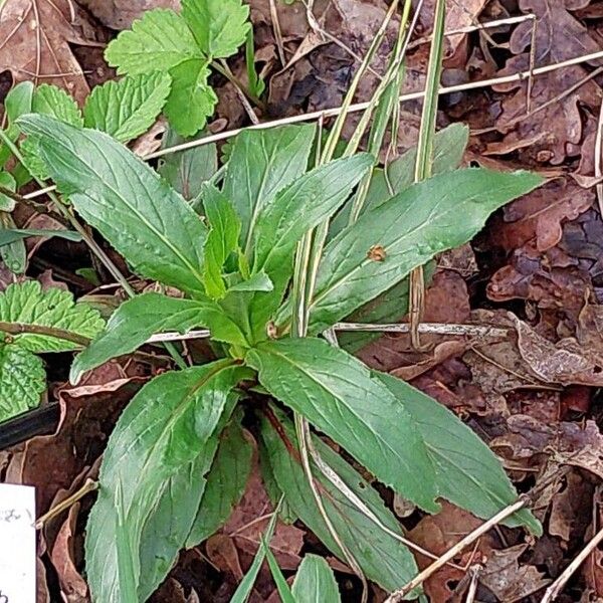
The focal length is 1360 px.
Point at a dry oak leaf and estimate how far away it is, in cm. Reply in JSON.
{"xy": [546, 122], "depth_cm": 62.3}
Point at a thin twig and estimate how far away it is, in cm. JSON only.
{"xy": [430, 329], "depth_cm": 58.4}
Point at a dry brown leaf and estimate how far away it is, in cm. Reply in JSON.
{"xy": [73, 438], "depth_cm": 58.5}
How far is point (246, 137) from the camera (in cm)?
56.9
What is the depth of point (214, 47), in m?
0.62
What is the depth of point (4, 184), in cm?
61.7
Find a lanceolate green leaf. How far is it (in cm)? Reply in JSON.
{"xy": [408, 236], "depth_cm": 52.2}
